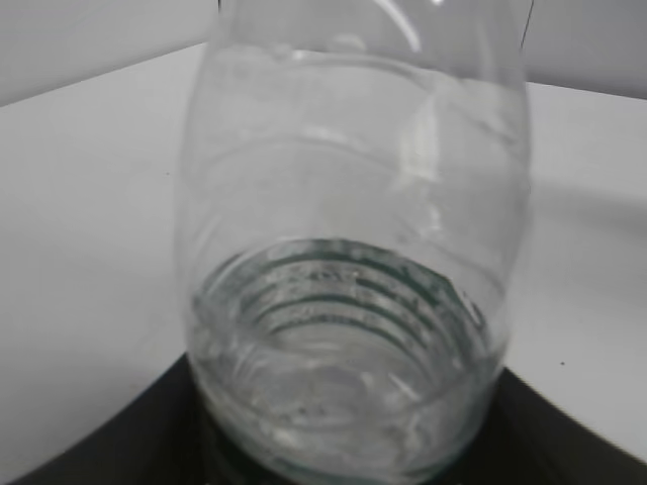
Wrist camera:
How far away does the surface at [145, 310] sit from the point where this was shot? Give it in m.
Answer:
0.213 meters
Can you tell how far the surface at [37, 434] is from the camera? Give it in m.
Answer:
0.162 meters
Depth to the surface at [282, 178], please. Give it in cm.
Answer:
30.8 centimeters
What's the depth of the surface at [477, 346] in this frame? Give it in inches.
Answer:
7.9 inches
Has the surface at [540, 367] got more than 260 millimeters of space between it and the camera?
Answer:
Nope
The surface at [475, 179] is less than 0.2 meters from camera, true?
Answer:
Nope
